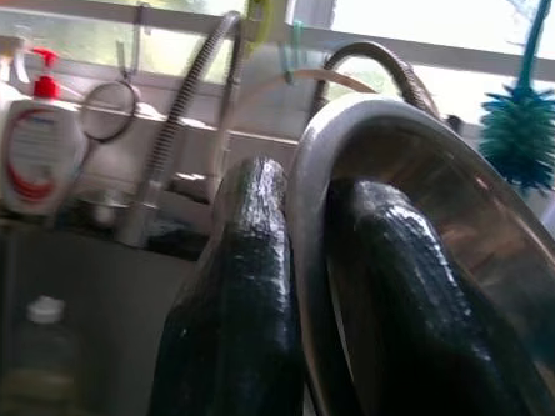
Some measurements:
**Question:** Which is nearest the camera out of the spot at pixel (x=1, y=5) and the spot at pixel (x=19, y=371)? Return JSON.
**Answer:** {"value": "spot at pixel (x=19, y=371)"}

**Question:** Need depth of the spot at pixel (x=94, y=189) from the camera. (in inches) Return JSON.
**Answer:** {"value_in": 22.8}

**Question:** please estimate depth for the spot at pixel (x=489, y=319)
(in inches) Return JSON.
**Answer:** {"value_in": 2.5}

**Question:** Checking: how far is the spot at pixel (x=288, y=26) from my camera right now? (in inches) Return JSON.
**Answer:** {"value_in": 21.6}

